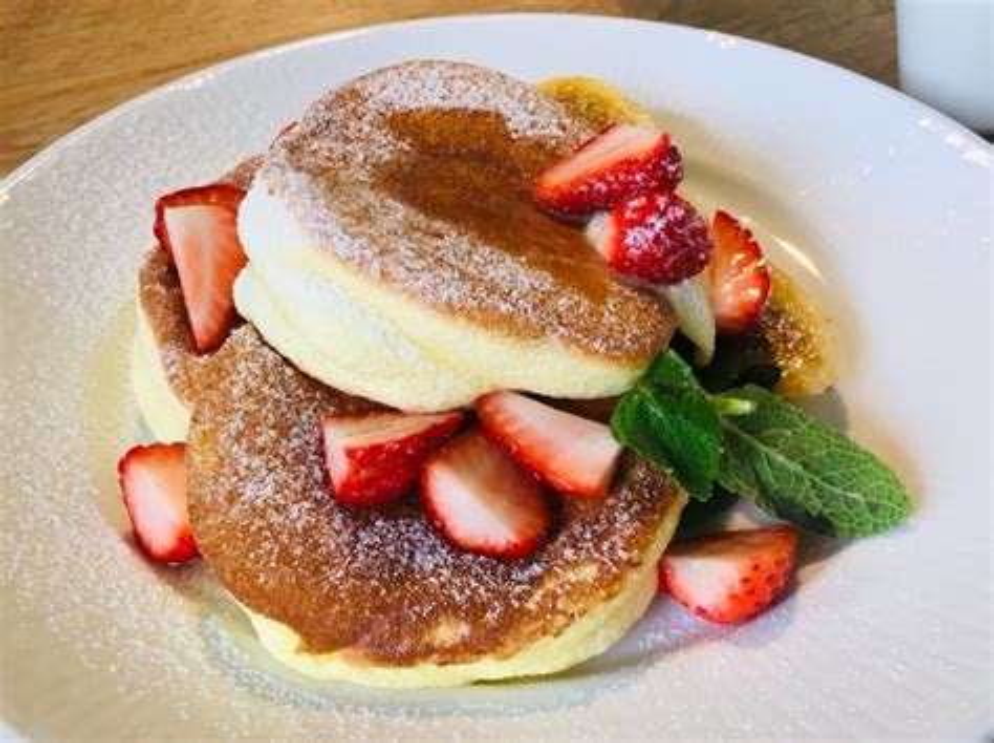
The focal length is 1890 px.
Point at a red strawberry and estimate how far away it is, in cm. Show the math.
Pixel: (204, 255)
Edge pixels: (196, 187), (212, 349)
Span in the image = sqrt((212 - 196)^2 + (349 - 187)^2) = 163 px
True span: about 3.9 cm
Depth = focal length * true span / span in the image = 1890 * 3.9 / 163 = 45.2 cm
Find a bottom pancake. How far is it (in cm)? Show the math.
Pixel: (397, 548)
Edge pixels: (187, 477), (628, 624)
Span in the image = sqrt((628 - 187)^2 + (624 - 477)^2) = 465 px
True span: about 9.7 cm
Depth = focal length * true span / span in the image = 1890 * 9.7 / 465 = 39.4 cm
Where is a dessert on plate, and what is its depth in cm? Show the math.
Pixel: (472, 383)
Edge pixels: (139, 351), (888, 471)
Span in the image = sqrt((888 - 139)^2 + (471 - 351)^2) = 759 px
True span: about 16.4 cm
Depth = focal length * true span / span in the image = 1890 * 16.4 / 759 = 40.8 cm
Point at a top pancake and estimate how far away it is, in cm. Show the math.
Pixel: (458, 208)
Edge pixels: (311, 108), (663, 343)
Span in the image = sqrt((663 - 311)^2 + (343 - 108)^2) = 423 px
True span: about 9.5 cm
Depth = focal length * true span / span in the image = 1890 * 9.5 / 423 = 42.4 cm
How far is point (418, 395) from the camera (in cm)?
41.0
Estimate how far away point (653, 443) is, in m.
0.40
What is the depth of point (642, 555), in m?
0.40
